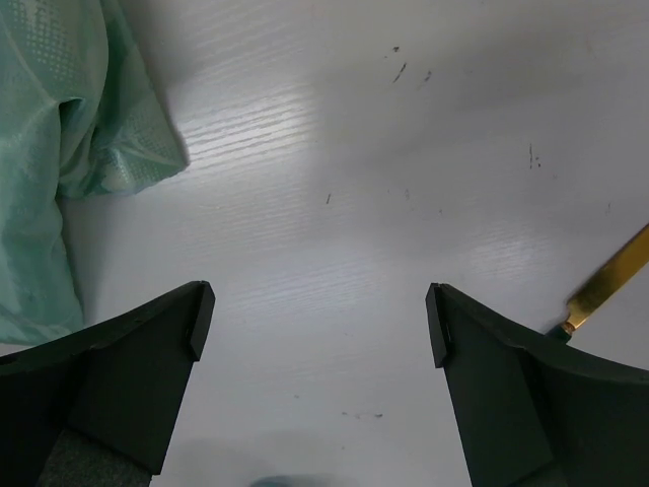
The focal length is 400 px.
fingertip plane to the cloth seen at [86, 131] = 9.0 centimeters
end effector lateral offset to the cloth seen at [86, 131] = left 12.1 centimeters
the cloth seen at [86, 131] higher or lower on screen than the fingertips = higher
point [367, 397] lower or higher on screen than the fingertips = lower
